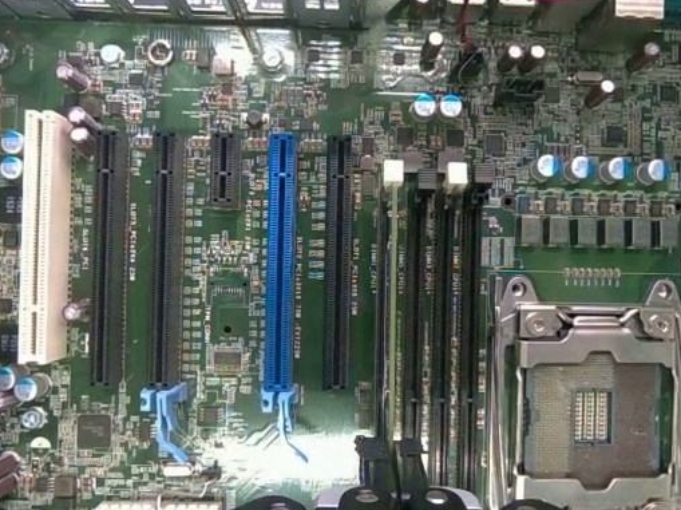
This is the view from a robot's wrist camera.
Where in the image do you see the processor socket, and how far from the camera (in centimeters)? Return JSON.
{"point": [594, 394], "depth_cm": 19.0}
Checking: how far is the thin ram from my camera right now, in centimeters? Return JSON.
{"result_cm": 19.3}
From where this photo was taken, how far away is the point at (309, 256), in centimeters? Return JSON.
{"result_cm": 19.5}
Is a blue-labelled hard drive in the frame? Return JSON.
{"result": false}
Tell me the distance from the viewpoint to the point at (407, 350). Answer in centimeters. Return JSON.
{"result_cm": 19.3}
